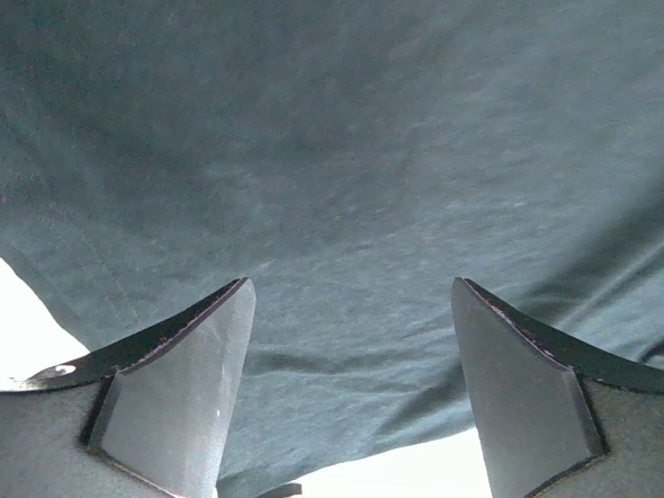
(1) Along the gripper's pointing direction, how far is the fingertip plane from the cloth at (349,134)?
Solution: 3.3 cm.
